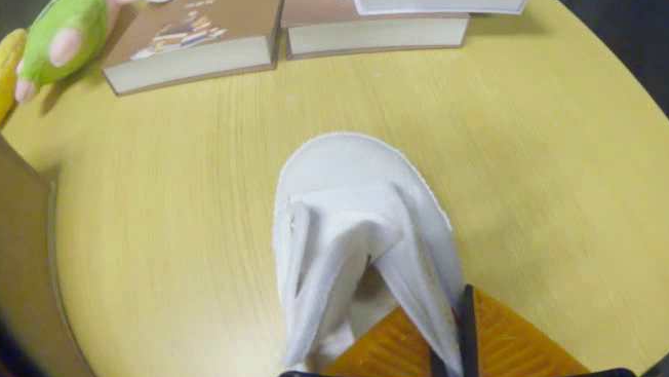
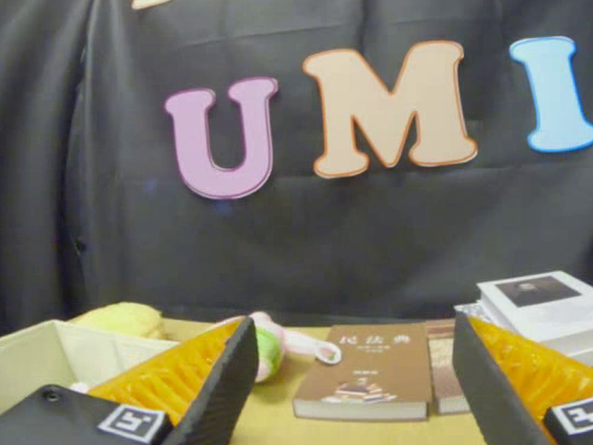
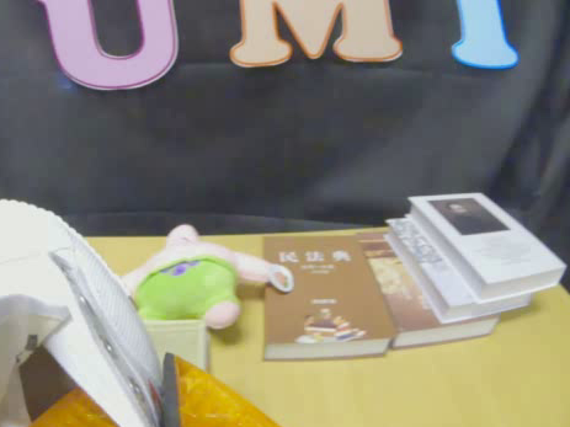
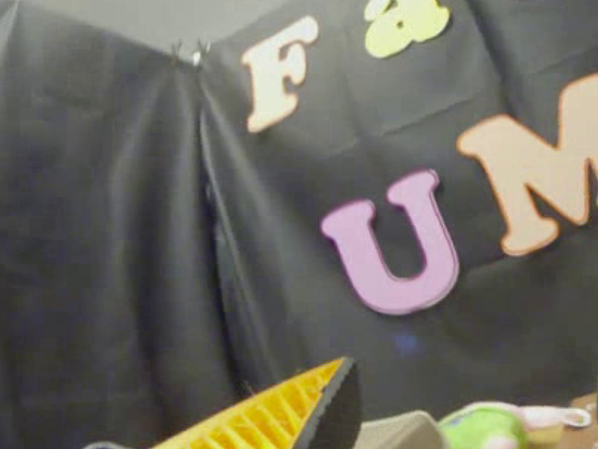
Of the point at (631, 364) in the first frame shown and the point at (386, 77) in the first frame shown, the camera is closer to the point at (631, 364) in the first frame shown.
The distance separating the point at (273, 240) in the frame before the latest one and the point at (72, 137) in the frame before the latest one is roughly 20.2 inches.
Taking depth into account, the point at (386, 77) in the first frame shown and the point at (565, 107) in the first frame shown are 6.7 inches apart.
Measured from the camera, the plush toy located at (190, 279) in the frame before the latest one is 18.8 inches away.
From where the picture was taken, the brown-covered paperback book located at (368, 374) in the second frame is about 19.7 inches away.
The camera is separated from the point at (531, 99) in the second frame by 29.6 inches.
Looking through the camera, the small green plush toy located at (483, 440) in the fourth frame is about 19.7 inches away.
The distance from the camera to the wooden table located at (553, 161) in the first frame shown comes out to 8.6 inches.
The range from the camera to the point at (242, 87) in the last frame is 59.7 inches.
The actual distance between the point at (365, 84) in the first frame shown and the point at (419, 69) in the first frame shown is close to 2.1 inches.
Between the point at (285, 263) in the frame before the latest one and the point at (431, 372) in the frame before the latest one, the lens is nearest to the point at (431, 372) in the frame before the latest one.
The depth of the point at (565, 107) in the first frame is 9.6 inches.
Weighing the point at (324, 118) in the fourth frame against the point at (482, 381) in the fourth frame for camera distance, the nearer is the point at (482, 381) in the fourth frame.
